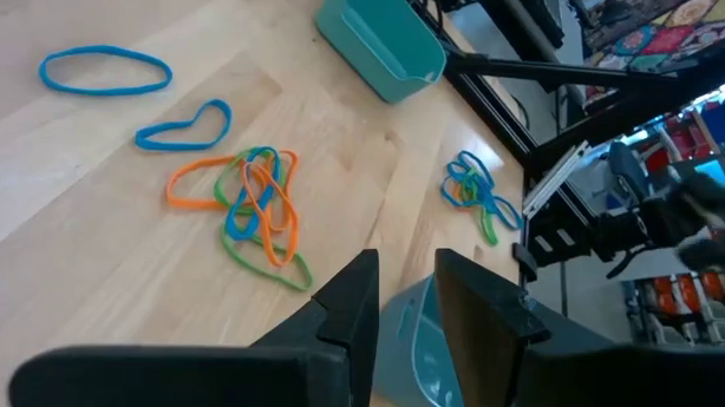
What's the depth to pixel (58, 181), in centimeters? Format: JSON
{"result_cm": 21.3}

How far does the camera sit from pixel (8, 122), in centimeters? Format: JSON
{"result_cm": 20.9}

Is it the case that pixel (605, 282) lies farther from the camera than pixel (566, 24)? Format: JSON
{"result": true}

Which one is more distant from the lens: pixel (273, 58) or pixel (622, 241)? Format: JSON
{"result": "pixel (622, 241)"}

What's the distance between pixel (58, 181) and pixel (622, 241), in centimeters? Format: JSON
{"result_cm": 81.6}

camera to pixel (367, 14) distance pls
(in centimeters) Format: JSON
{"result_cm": 47.3}

